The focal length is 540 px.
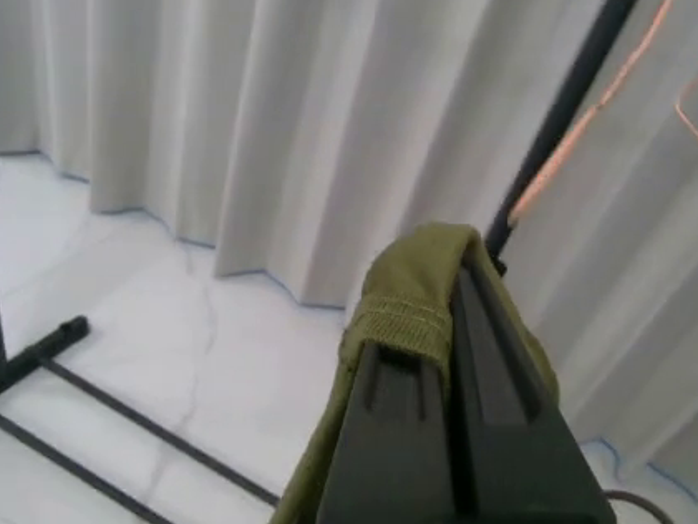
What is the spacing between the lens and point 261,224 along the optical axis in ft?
4.755

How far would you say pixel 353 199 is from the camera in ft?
4.306

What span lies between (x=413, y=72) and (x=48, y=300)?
3.222 ft

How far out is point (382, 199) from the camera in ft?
4.221

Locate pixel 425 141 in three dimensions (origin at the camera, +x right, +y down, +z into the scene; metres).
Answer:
(0.164, -0.258, 1.146)

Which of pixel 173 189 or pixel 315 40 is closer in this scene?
pixel 315 40

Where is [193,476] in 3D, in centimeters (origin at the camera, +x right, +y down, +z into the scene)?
(-30.1, 41.6, 104.6)

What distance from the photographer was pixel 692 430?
1.236 m

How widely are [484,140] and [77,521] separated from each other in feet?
3.421

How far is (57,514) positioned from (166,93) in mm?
983

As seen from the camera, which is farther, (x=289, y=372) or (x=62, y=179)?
(x=62, y=179)

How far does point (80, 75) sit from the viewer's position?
1465 millimetres

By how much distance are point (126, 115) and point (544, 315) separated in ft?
3.877

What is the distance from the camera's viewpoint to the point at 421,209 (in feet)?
3.994

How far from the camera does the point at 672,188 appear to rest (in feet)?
3.347

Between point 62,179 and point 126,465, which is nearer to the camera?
point 126,465

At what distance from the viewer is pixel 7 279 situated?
51.14 inches

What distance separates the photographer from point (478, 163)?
44.87 inches

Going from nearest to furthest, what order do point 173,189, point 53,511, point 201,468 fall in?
1. point 53,511
2. point 201,468
3. point 173,189

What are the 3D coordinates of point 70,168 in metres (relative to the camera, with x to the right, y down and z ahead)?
(-0.825, -0.278, 1.639)

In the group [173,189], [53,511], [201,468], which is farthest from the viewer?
[173,189]

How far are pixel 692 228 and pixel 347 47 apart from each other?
80.4 centimetres

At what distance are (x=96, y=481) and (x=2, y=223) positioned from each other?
81.4 cm
